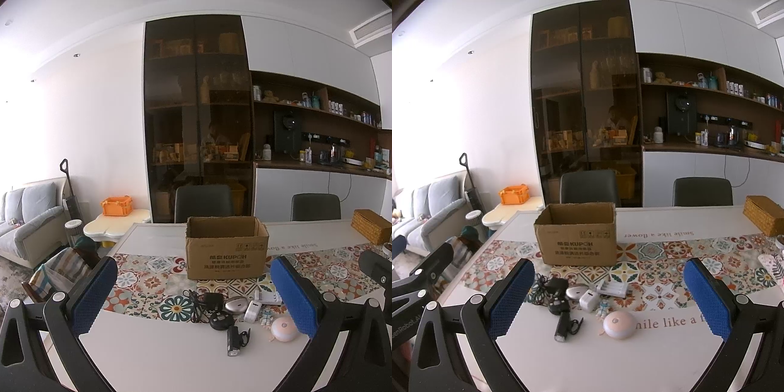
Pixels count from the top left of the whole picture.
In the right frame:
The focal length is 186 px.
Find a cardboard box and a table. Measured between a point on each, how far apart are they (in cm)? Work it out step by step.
Cardboard box: at (578, 238), depth: about 50.0 cm
Table: at (667, 362), depth: about 25.9 cm
Gap across the image: about 29.8 cm
Depth gap = 50.0 - 25.9 = 24.1 cm
Total distance = sqrt(gap across the image^2 + depth gap^2) = sqrt(29.8^2 + 24.1^2) = 38.3 cm
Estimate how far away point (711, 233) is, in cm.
66.0
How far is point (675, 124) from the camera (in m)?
1.442
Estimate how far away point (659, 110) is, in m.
1.464
